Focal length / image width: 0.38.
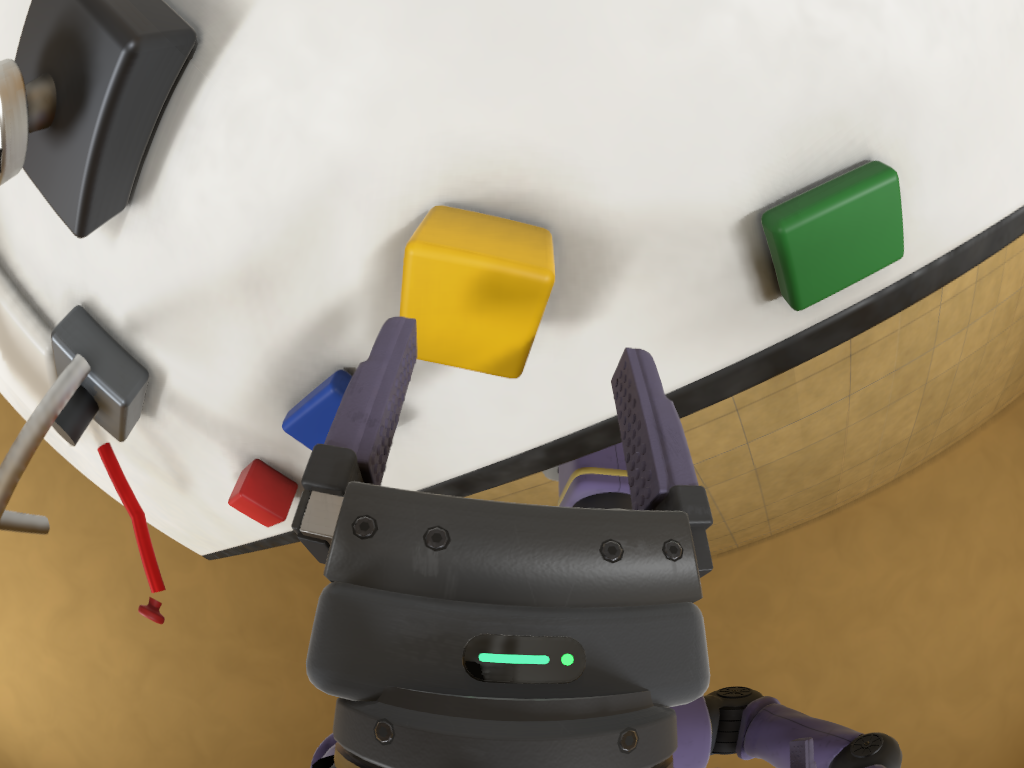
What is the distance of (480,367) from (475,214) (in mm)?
71

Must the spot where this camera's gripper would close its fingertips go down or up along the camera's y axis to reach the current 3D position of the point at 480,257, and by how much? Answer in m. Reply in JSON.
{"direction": "up", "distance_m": 0.036}

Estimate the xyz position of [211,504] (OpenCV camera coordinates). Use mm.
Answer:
(-497, 199, 490)

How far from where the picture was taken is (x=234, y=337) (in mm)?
235

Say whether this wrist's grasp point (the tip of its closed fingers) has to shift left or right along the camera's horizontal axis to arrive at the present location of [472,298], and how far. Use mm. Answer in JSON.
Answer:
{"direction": "left", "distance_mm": 18}

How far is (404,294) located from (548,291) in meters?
0.058

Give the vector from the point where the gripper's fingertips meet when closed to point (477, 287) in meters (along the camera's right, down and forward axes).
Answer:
(-0.016, -0.026, 0.017)

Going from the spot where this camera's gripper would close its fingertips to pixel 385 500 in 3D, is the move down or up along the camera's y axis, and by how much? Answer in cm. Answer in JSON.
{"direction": "down", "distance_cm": 3.2}

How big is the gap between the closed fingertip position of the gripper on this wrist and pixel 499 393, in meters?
0.132

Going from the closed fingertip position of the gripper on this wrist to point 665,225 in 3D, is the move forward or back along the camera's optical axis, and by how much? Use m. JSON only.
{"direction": "forward", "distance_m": 0.040}

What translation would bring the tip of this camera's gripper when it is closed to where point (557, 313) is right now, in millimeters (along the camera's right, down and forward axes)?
(23, -28, 83)

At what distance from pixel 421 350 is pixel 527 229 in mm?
73

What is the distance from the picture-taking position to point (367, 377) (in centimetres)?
9.9

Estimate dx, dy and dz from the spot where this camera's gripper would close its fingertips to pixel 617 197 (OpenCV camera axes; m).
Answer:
(0.047, -0.076, 0.033)

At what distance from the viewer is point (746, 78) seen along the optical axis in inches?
4.40

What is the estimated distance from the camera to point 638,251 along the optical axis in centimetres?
18.2

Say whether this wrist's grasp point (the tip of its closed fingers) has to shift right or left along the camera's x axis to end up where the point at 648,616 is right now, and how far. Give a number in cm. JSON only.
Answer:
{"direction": "right", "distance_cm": 2.1}

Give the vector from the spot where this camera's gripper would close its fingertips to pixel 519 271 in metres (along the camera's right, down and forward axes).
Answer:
(0.000, -0.031, 0.012)

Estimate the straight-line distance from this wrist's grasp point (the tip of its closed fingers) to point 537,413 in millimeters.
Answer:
147

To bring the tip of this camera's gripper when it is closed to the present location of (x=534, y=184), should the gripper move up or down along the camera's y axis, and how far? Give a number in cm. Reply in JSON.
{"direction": "up", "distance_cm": 8.0}
